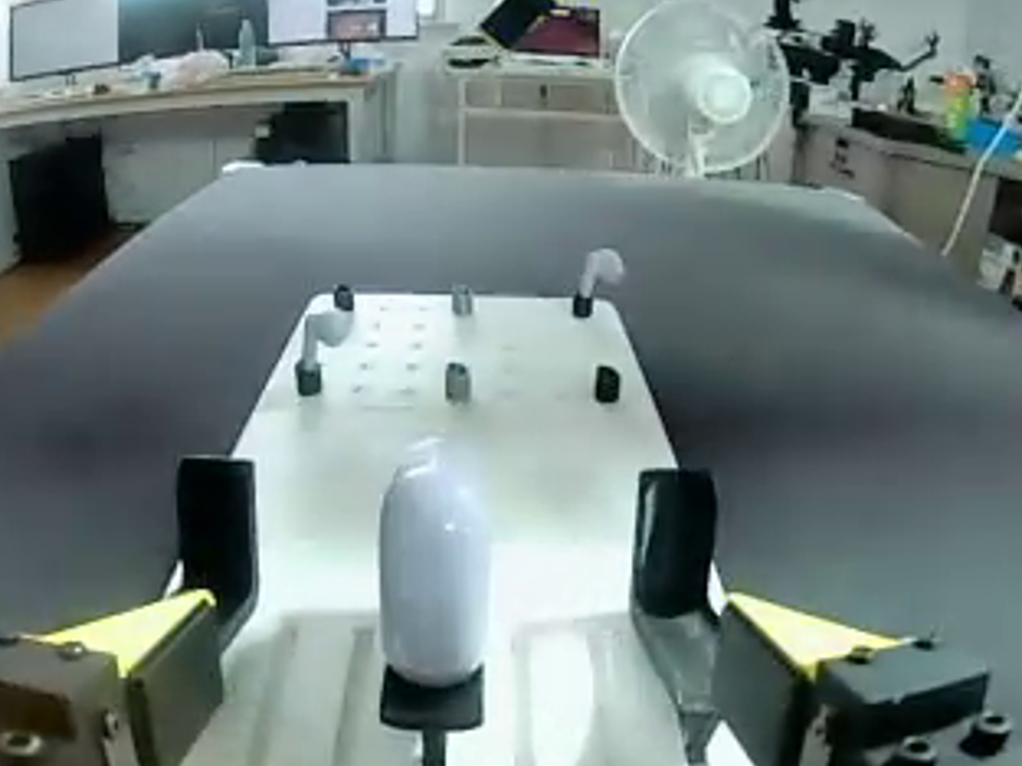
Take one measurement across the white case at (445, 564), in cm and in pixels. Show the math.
Real size ≈ 2.1 cm
Opposite edges: (378, 564), (489, 564)
Apparent size = 489 − 378 = 111 px
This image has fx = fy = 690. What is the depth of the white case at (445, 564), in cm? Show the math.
Distance from the camera = focal length × real size ÷ apparent size = 690 × 2.1 ÷ 111 = 13.1 cm
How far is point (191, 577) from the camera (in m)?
0.162
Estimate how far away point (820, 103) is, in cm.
157.6
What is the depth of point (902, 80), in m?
2.086
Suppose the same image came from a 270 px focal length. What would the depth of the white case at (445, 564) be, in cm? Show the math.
Distance from the camera = focal length × real size ÷ apparent size = 270 × 2.1 ÷ 111 = 5.1 cm
